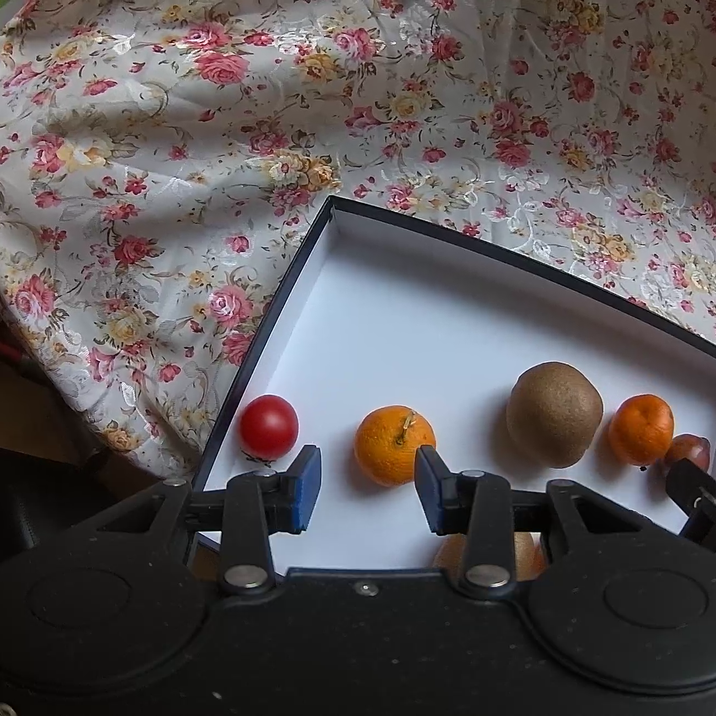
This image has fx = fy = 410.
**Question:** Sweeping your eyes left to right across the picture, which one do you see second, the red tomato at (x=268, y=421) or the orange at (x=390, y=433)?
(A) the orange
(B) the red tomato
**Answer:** (A) the orange

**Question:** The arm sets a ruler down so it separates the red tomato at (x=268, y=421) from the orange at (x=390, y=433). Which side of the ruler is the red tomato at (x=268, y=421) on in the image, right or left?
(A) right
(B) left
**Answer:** (B) left

